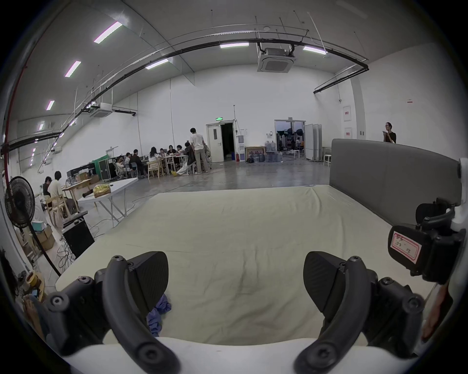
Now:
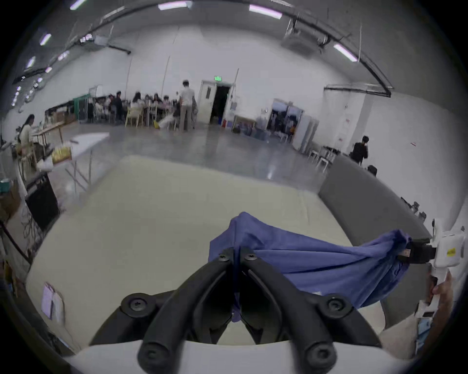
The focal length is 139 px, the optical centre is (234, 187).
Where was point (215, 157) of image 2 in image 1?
[236, 187]
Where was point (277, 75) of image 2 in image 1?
[268, 97]
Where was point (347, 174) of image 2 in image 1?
[346, 152]
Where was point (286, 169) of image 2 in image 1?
[304, 179]
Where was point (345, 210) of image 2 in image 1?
[357, 185]
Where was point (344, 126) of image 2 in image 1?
[346, 120]
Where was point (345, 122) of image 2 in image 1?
[345, 115]
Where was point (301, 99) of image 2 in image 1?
[298, 112]
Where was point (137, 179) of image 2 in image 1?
[167, 206]
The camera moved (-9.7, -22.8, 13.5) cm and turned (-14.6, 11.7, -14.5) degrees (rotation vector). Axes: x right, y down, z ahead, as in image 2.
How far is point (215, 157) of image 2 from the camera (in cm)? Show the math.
Same point in image 1: (236, 187)
Lens distortion: small
Without the rotation = (236, 187) rotated by (14.6, -11.7, 14.5) degrees = (212, 148)
Parallax in y = 148 − 157 = -9 px, too small to triangulate
Estimated depth ≈ 296.0 cm
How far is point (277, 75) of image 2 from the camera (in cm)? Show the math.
Same point in image 1: (268, 97)
Lens distortion: too large to triangulate
Estimated depth ≈ 465.2 cm
